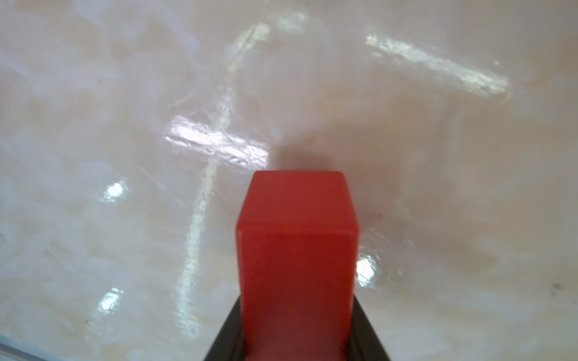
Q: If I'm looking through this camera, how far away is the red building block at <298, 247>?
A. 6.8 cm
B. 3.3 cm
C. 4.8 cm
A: A.
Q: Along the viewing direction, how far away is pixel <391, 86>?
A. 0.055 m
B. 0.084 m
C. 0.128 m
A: B.
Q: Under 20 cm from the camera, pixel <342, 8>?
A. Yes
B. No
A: A.
